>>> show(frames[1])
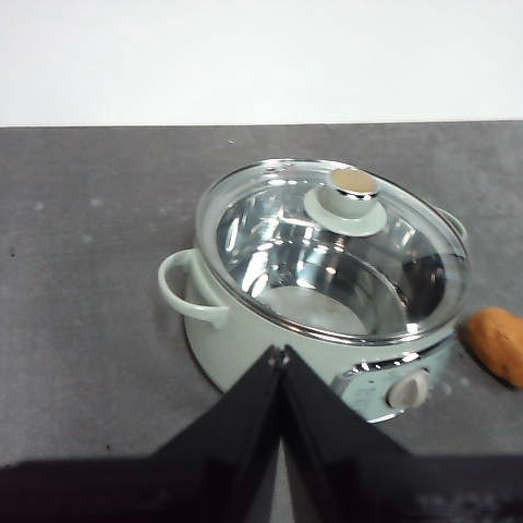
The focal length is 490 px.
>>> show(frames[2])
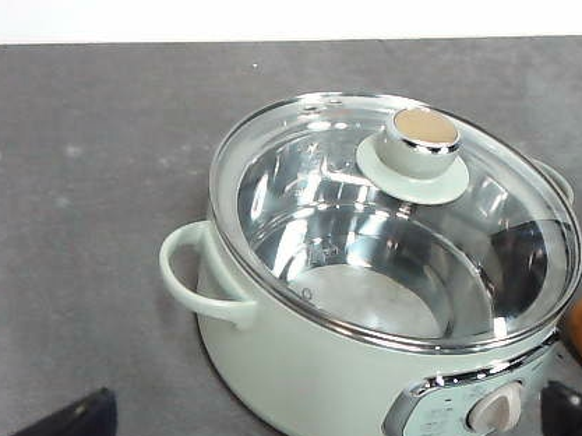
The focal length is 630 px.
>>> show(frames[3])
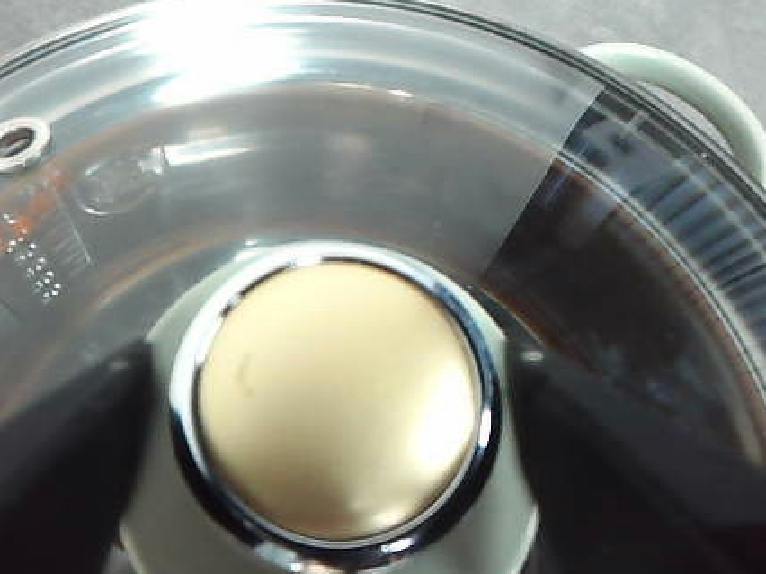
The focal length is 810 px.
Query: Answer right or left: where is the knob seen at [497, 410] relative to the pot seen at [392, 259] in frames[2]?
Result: right
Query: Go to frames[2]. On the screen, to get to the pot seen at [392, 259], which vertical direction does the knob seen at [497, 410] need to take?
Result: up
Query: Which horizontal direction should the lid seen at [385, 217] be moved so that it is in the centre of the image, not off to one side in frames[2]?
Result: left
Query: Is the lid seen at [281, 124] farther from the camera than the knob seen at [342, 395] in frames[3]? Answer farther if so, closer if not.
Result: farther
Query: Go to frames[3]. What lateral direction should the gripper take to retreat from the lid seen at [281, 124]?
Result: right
